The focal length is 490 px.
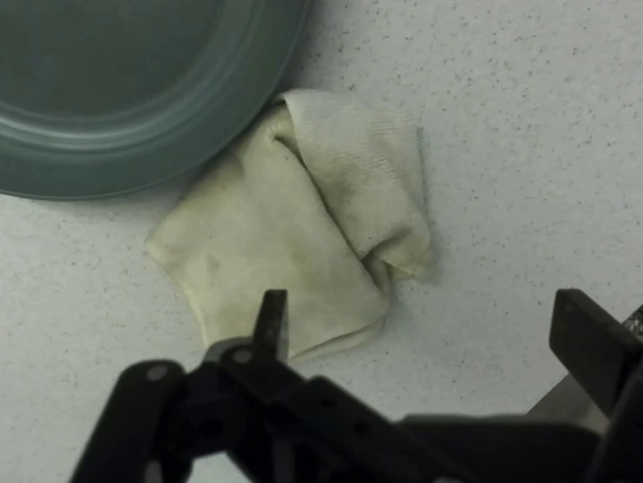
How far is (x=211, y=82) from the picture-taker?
0.835ft

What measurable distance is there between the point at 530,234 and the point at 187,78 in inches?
8.75

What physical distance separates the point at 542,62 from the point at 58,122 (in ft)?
0.852

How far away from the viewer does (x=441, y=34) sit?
253 mm

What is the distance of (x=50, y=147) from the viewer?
0.264m

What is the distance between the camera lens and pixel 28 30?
24.3cm

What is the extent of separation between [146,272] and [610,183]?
290 millimetres

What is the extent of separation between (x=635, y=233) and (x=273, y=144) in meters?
0.234

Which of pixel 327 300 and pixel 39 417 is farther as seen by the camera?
pixel 39 417

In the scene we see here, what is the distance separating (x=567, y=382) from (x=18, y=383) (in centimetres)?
40.0

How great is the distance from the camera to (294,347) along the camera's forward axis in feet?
1.125

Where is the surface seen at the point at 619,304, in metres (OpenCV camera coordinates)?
(0.203, 0.043, 0.335)

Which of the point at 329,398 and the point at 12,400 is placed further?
the point at 12,400

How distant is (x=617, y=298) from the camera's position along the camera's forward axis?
1.090ft

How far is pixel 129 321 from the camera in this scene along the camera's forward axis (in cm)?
33.1

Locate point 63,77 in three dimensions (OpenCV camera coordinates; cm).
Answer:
(-13.3, -8.4, 25.3)

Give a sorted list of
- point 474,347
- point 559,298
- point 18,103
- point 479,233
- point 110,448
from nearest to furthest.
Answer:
point 110,448 < point 559,298 < point 18,103 < point 479,233 < point 474,347

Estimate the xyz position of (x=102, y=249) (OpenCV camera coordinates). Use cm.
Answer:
(-13.6, 0.5, 30.5)

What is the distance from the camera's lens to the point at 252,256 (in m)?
0.309

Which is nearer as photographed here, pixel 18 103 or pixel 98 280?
pixel 18 103

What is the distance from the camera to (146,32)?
0.246 meters

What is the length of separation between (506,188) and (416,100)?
0.257ft

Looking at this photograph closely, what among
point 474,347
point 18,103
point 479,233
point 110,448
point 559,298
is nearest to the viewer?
point 110,448
